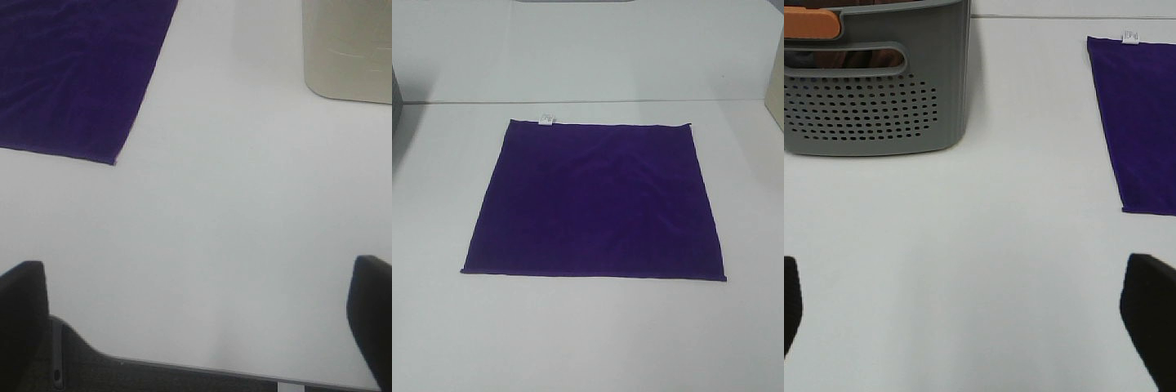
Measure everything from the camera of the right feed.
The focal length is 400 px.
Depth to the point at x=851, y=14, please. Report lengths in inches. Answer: Around 12.5 in
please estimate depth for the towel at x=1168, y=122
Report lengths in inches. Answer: Around 21.1 in
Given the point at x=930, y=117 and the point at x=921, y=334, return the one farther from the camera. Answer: The point at x=930, y=117
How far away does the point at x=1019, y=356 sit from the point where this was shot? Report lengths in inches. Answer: Around 13.7 in
